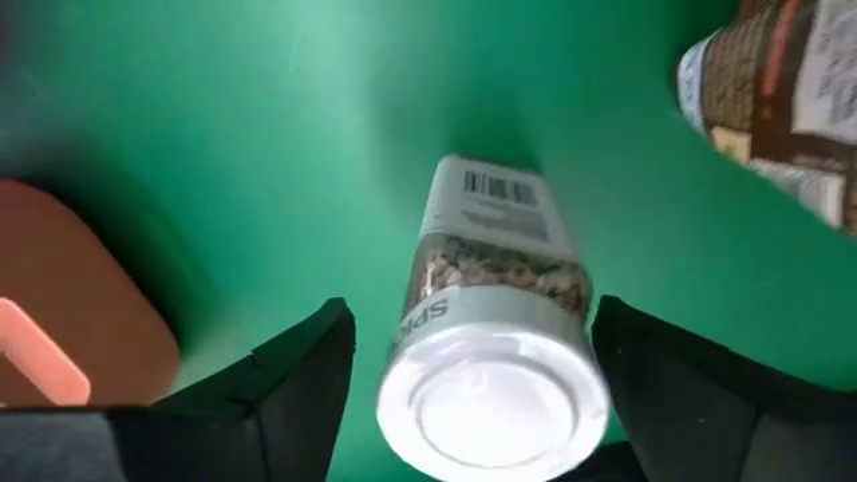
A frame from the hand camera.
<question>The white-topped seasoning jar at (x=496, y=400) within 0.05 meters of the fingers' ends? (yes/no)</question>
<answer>Yes.</answer>
